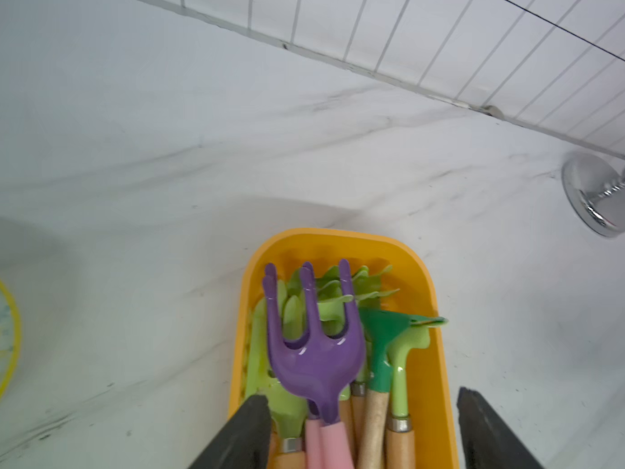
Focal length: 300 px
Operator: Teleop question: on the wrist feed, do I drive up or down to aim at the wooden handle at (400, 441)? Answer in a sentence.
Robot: In the camera picture, the jaws need to travel toward the wooden handle at (400, 441) by going down.
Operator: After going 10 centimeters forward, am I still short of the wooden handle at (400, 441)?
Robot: No
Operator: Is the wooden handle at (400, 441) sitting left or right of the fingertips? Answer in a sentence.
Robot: In this image, the wooden handle at (400, 441) sits on the gripper's right.
